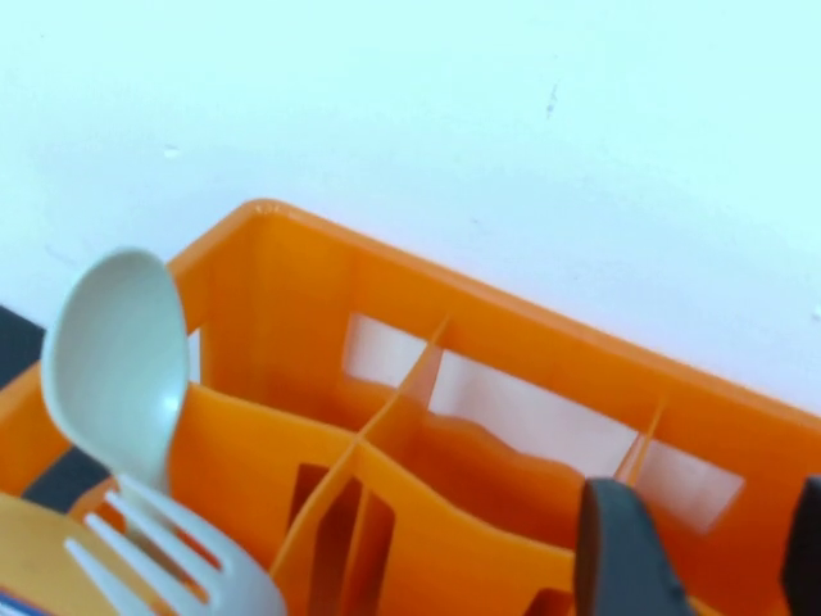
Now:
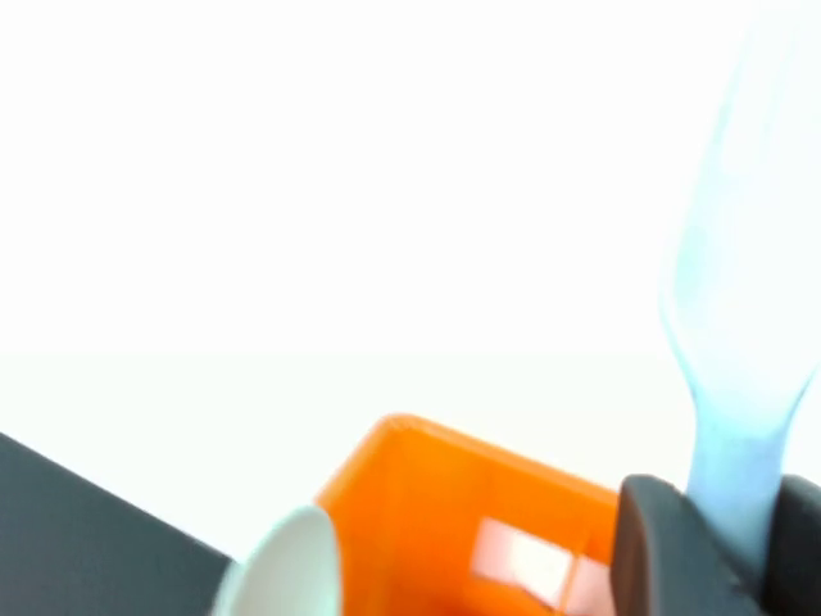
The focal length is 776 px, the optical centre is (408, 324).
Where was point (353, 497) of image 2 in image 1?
[207, 272]
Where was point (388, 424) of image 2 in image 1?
[251, 207]
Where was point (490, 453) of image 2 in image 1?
[355, 240]
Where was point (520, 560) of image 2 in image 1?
[388, 355]
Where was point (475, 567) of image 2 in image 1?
[345, 363]
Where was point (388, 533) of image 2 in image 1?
[256, 324]
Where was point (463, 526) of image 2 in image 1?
[331, 318]
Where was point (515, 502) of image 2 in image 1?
[379, 291]
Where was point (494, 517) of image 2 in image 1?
[360, 309]
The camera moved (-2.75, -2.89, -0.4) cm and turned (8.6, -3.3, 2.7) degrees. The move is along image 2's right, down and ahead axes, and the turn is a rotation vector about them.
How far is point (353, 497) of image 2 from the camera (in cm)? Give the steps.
Match in image 1: (207, 272)
Lens distortion: small
Without the rotation = (207, 272) rotated by (-8.6, 3.3, -2.7) degrees = (254, 397)
Parallax in y = 397 − 497 = -100 px
Pixels from centre = 397 − 324 = 73 px
Depth = (focal length × move down − pixels from centre × move ahead) / parallax = (776 × (-2.89) − 73 × (-0.4)) / (-100) = (-2242.64 − (-29.2)) / (-100) = -2213.44 / (-100) = 22.1 cm
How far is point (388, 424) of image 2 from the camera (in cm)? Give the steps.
Match in image 1: (251, 207)
Lens distortion: small
Without the rotation = (251, 207) rotated by (-8.6, 3.3, -2.7) degrees = (296, 331)
Parallax in y = 331 − 424 = -93 px
Pixels from centre = 331 − 324 = 7 px
Depth = (focal length × move down − pixels from centre × move ahead) / parallax = (776 × (-2.89) − 7 × (-0.4)) / (-93) = (-2242.64 − (-2.8)) / (-93) = -2239.84 / (-93) = 24.1 cm
